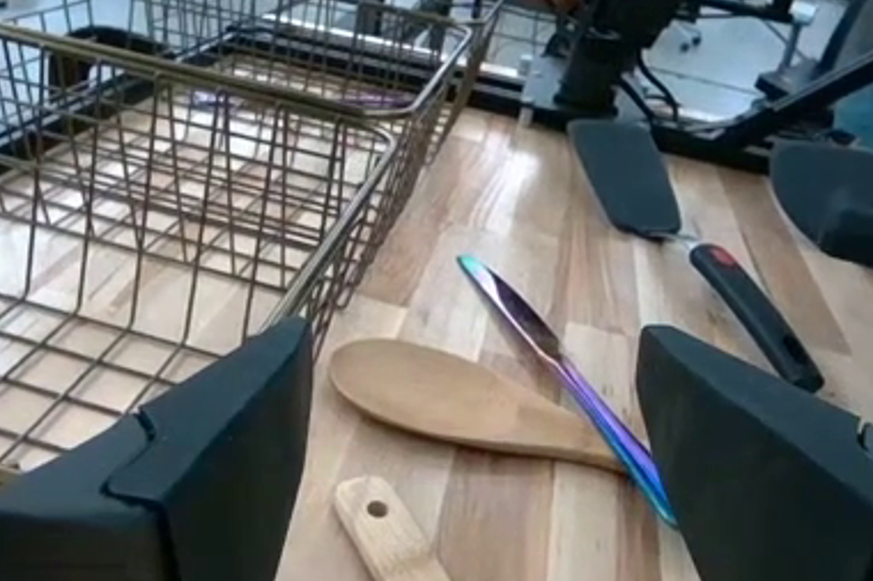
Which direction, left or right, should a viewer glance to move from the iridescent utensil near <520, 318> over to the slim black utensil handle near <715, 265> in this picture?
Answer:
right
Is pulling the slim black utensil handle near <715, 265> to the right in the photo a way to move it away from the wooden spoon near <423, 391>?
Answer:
yes
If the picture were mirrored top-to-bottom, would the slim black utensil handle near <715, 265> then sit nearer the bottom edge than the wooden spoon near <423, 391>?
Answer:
yes
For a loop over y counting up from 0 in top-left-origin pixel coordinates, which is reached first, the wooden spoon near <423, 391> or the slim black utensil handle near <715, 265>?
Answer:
the slim black utensil handle
